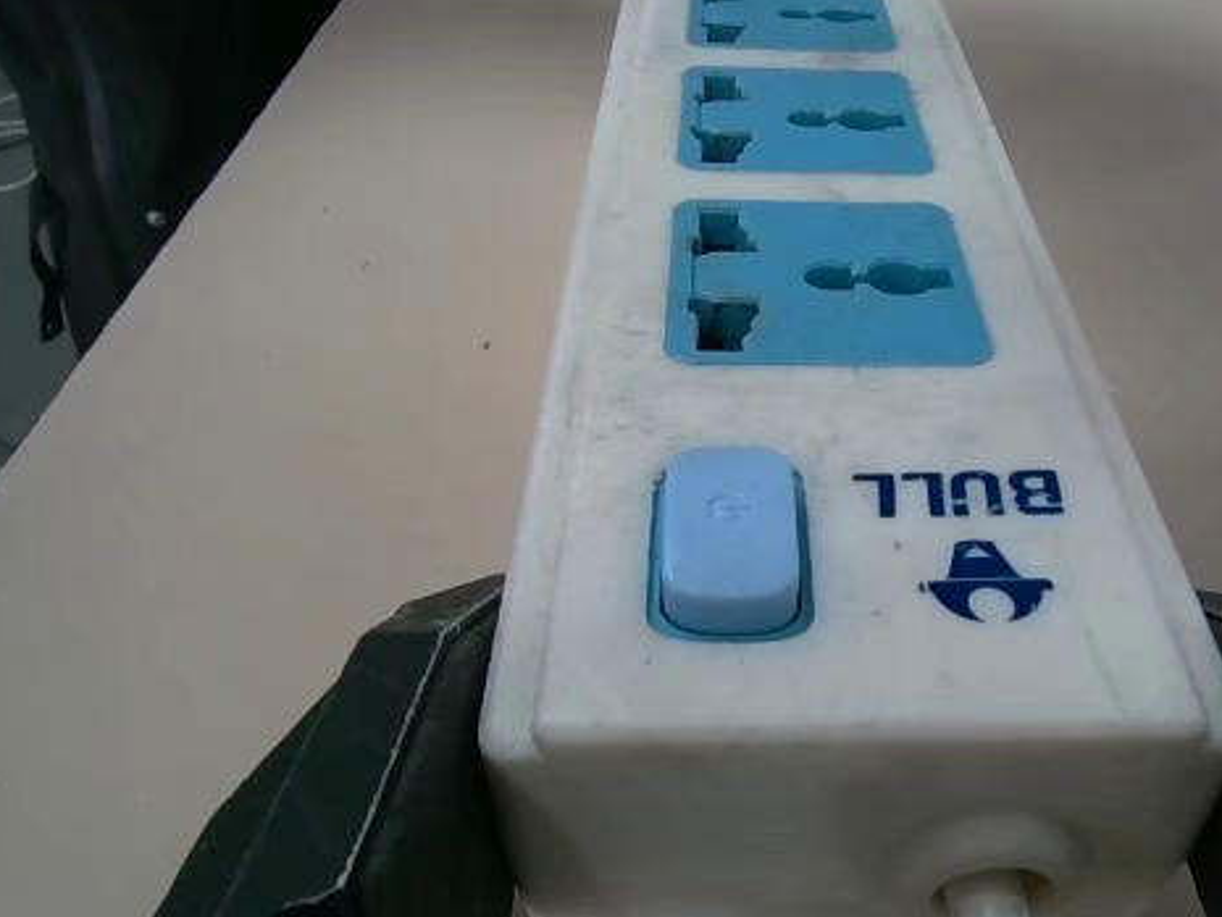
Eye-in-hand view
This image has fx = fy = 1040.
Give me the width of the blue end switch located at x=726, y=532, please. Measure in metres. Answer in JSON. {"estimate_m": 0.011}
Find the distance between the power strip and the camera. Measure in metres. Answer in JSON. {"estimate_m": 0.076}
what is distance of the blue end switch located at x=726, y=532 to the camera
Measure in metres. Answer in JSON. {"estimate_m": 0.079}
